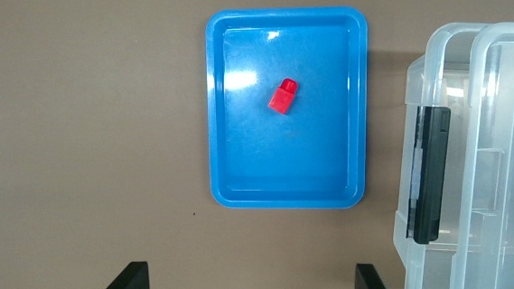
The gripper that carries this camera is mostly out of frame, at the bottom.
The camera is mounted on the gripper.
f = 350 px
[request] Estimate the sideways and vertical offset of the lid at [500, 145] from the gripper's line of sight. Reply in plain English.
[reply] 0.306m right and 0.045m up to line up with the lid at [500, 145].
